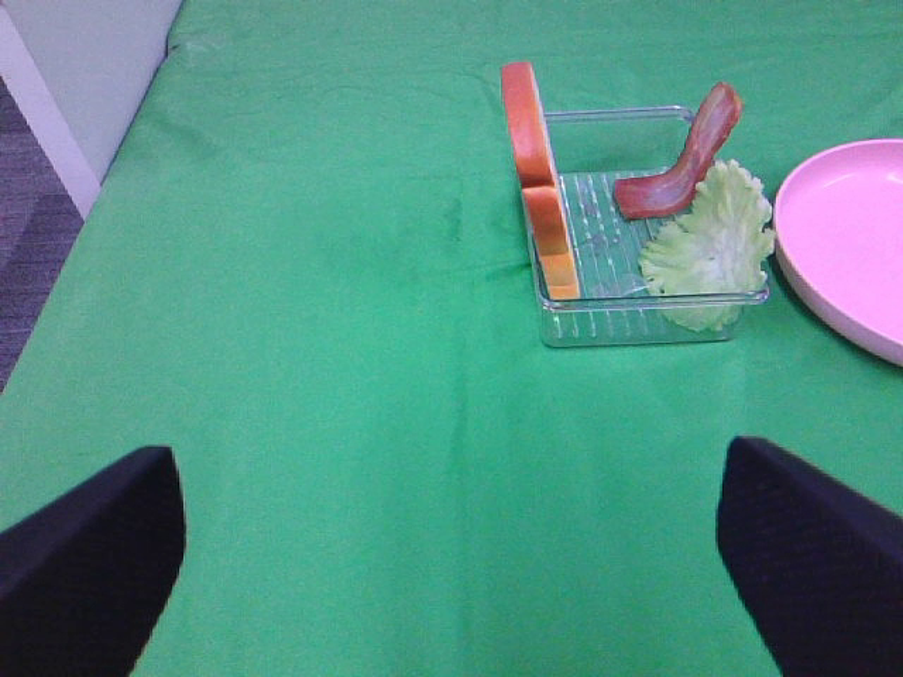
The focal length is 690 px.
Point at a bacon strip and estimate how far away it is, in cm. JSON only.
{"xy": [680, 171], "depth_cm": 52.1}
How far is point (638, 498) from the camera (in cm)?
37.5
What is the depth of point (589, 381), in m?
0.424
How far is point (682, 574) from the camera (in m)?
0.348
